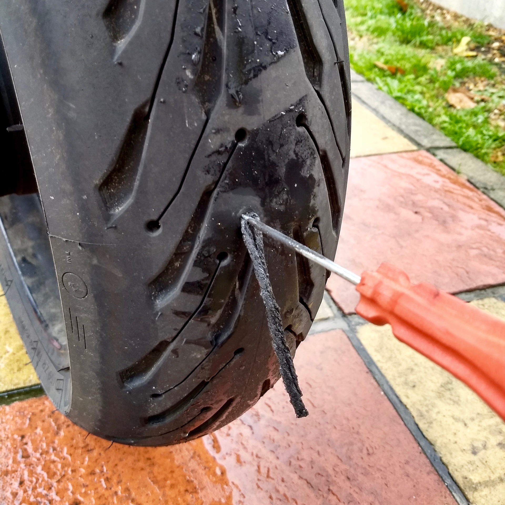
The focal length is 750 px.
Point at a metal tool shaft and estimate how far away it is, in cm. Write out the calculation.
Pixel: (304, 250)
Edge pixels: (242, 216), (359, 282)
Size in the image = sqrt((359 - 242)^2 + (282 - 216)^2) = 134 px
Physical size: about 5.5 cm
Depth = focal length * physical size / size in the image = 750 * 5.5 / 134 = 30.8 cm
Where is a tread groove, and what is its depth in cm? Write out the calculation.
Pixel: (185, 247)
Edge pixels: (156, 304), (235, 142)
Size in the image = sqrt((235 - 156)^2 + (304 - 142)^2) = 180 px
Physical size: about 7.6 cm
Depth = focal length * physical size / size in the image = 750 * 7.6 / 180 = 31.7 cm
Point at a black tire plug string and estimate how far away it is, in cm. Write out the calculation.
Pixel: (272, 312)
Edge pixels: (246, 213), (301, 416)
Size in the image = sqrt((301 - 246)^2 + (416 - 213)^2) = 210 px
Physical size: about 9.0 cm
Depth = focal length * physical size / size in the image = 750 * 9.0 / 210 = 32.1 cm
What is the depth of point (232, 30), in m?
0.287
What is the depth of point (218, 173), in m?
0.299
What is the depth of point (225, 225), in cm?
30.8
